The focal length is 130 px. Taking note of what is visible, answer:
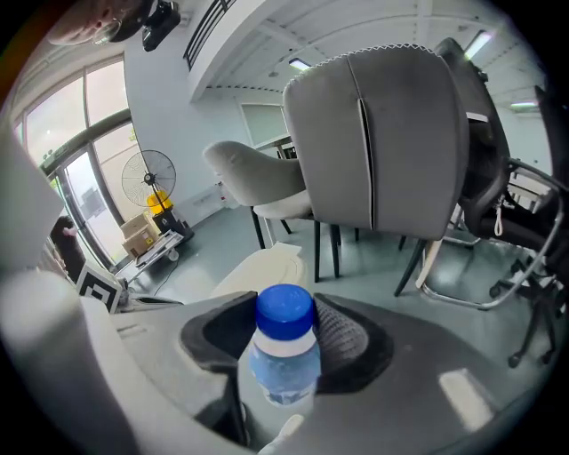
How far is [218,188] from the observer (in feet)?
8.31

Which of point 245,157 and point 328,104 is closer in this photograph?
point 328,104

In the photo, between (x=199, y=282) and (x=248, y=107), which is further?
(x=248, y=107)

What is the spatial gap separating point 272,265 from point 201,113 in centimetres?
347.2

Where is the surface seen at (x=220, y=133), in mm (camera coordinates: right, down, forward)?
(-1442, -2089, 2491)

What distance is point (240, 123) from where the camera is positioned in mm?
2768

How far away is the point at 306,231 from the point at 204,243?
1311 millimetres

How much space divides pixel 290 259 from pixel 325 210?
0.18 meters

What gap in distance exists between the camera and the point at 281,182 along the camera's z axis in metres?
0.45

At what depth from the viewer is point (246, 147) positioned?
362 mm

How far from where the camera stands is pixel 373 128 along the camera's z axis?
174mm

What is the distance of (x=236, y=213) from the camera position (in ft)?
7.09

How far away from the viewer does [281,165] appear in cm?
41.7

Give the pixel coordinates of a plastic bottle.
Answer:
[284,359]

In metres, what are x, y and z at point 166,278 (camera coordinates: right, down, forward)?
(-1.285, 0.558, 1.126)

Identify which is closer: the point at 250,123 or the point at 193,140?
the point at 193,140

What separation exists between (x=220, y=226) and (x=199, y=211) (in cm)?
95.1

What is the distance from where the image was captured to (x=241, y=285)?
0.34 metres
